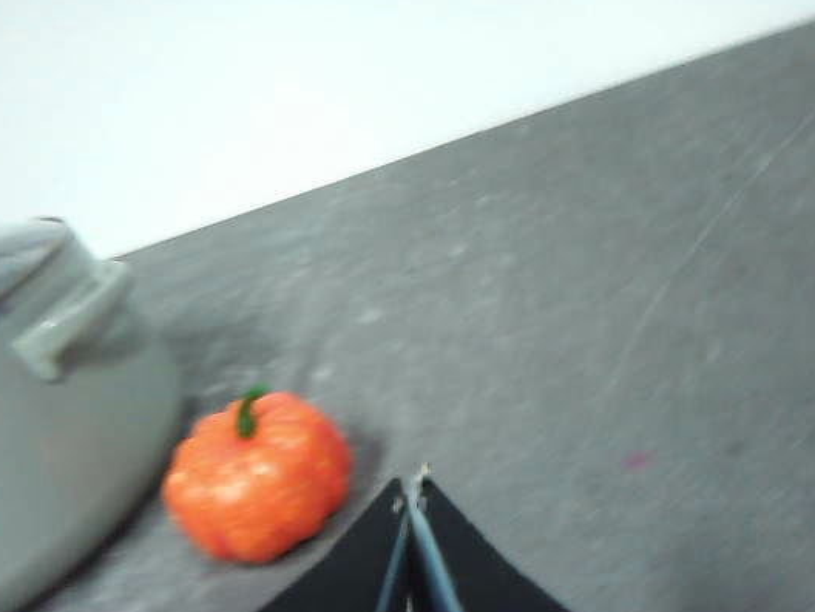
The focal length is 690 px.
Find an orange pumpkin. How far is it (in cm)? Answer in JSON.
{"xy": [255, 479], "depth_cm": 30.0}
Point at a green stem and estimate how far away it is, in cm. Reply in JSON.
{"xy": [246, 418], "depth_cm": 32.0}
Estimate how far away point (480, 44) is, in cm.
68.8
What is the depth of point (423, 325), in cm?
44.6
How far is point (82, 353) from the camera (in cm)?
34.7
